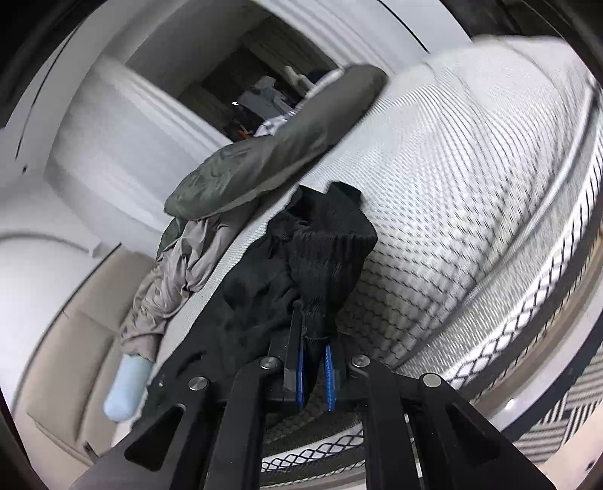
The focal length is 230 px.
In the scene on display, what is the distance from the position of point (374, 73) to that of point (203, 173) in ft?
2.627

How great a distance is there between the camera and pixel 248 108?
3.193 metres

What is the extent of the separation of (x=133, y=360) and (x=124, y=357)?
4.94 inches

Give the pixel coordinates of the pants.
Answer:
(263, 278)

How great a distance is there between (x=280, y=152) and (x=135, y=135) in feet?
6.188

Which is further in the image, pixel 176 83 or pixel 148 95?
pixel 176 83

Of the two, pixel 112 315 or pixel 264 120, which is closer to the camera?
pixel 112 315

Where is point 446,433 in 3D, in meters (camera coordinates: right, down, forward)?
(0.038, 0.048, 0.042)

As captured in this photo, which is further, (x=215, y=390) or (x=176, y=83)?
(x=176, y=83)

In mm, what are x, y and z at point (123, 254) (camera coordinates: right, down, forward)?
(-1849, -43, 1772)

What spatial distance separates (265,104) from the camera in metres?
3.216

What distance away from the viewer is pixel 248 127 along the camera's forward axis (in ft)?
11.024

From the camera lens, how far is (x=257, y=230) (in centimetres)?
73.1

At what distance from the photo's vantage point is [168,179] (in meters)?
1.797

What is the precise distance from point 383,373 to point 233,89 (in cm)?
464.9

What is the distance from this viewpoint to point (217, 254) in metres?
0.867

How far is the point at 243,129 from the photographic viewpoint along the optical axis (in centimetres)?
327.7

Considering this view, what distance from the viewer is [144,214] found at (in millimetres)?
1810

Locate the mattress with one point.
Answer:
[452, 188]
